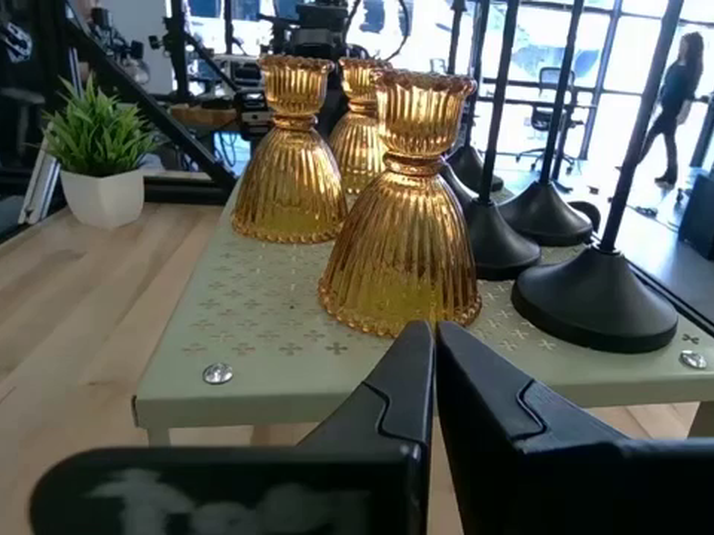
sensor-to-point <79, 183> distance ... 61 centimeters
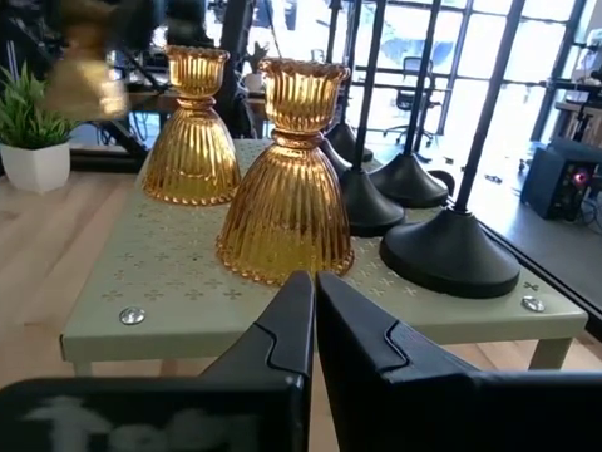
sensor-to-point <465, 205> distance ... 20 centimeters
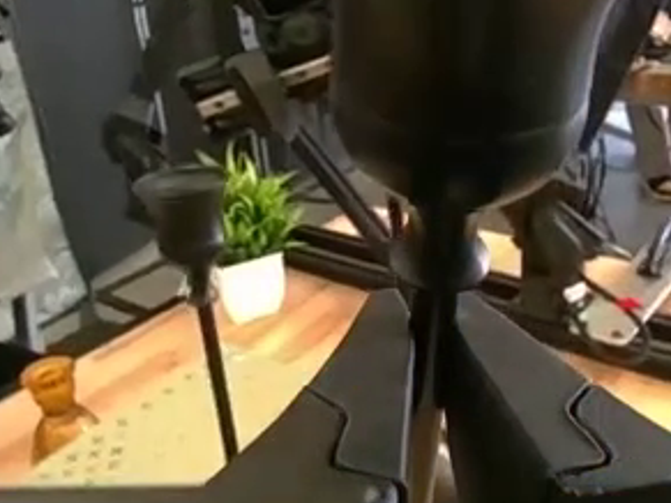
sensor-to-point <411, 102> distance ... 8 centimeters
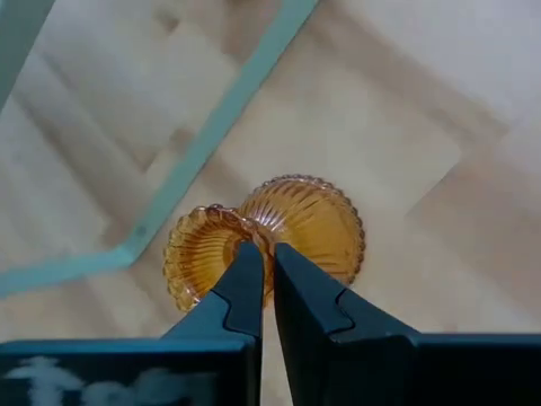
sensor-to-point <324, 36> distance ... 18 centimeters
